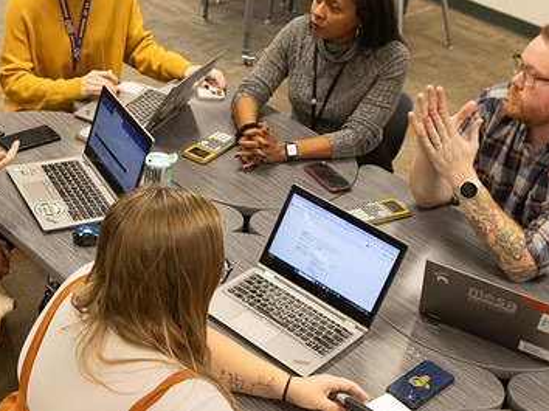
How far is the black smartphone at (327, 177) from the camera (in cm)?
277.0
